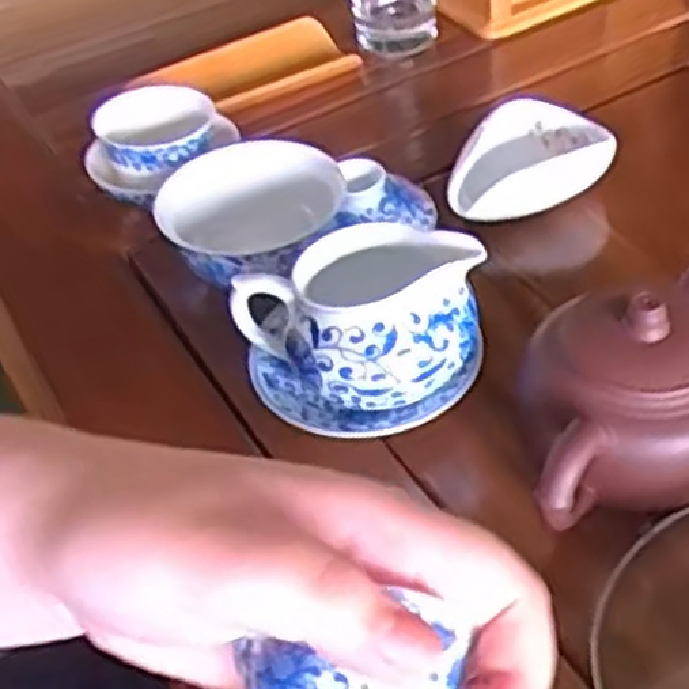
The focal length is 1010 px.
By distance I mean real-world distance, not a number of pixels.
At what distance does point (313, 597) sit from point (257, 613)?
0.051 feet

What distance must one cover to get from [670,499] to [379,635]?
202 millimetres

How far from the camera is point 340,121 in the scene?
663 millimetres

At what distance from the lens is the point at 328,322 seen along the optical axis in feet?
1.341

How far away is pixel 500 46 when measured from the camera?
0.695 m

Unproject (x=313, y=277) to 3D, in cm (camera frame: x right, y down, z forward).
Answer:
(-1.3, -2.9, 43.5)

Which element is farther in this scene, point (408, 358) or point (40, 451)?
point (408, 358)

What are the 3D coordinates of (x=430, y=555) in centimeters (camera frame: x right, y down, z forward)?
(2.2, 5.3, 25.4)

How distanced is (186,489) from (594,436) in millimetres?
171

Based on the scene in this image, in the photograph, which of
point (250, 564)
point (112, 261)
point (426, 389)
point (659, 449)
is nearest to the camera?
point (250, 564)

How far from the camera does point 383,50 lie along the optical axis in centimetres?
69.8

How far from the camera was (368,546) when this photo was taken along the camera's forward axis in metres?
0.253

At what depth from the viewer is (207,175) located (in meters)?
0.534

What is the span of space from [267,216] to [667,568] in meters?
0.272

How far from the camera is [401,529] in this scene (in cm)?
25.6

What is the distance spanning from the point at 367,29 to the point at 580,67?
5.99 inches

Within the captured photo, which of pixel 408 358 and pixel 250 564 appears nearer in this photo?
pixel 250 564

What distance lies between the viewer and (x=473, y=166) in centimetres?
56.4

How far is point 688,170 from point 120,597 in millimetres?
429

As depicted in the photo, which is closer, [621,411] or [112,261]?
[621,411]

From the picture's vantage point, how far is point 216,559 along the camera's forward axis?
232 mm

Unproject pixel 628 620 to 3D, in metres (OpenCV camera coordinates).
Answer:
(0.109, 0.106, 0.381)

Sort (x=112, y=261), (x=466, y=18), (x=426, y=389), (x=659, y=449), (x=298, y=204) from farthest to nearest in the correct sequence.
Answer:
(x=466, y=18) > (x=112, y=261) > (x=298, y=204) > (x=426, y=389) > (x=659, y=449)
